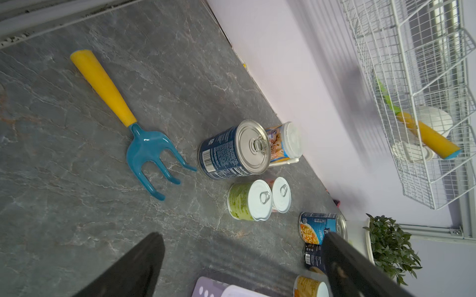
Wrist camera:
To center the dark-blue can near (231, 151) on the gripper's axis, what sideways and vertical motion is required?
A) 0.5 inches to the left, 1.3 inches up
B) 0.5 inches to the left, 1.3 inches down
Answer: B)
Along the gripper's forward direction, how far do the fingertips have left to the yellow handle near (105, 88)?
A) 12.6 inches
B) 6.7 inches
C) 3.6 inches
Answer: B)
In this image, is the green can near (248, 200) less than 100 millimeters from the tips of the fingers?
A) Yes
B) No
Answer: B)
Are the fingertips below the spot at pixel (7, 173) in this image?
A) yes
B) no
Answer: A)
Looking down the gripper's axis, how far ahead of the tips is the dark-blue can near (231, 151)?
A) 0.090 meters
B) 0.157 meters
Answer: B)
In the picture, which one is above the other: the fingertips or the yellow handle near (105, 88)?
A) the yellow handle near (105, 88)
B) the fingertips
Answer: A)
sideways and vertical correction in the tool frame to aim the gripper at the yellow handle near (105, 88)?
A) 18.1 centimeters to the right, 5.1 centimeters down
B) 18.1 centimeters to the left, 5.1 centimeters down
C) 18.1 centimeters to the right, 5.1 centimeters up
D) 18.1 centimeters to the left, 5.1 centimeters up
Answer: D)
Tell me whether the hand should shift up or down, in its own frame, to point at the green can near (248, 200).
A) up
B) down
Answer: B)
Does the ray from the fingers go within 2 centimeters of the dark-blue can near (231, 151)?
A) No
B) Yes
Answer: A)
